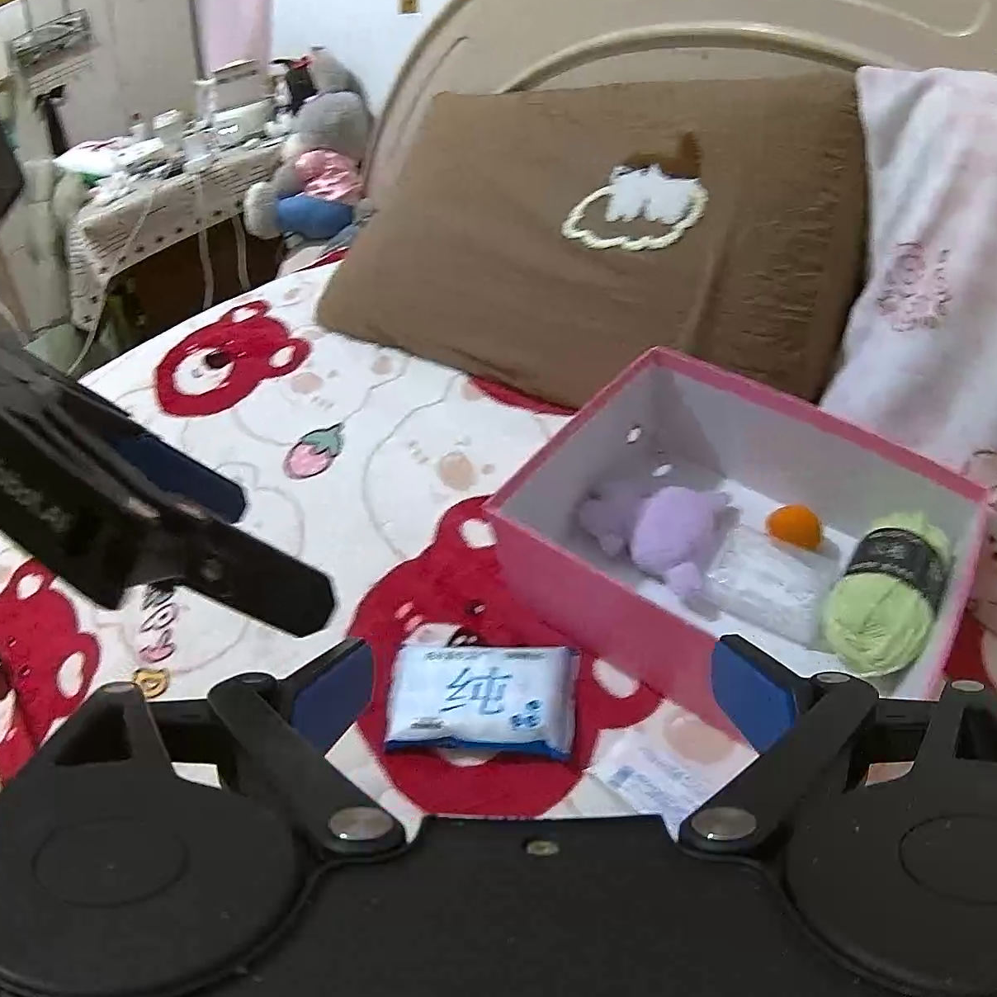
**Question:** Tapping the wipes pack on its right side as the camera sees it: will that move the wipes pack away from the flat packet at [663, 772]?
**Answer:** yes

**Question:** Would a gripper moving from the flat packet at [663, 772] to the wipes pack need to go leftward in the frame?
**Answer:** yes

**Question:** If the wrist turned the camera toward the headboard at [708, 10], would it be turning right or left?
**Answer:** right

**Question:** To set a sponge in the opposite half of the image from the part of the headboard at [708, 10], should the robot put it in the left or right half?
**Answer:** left

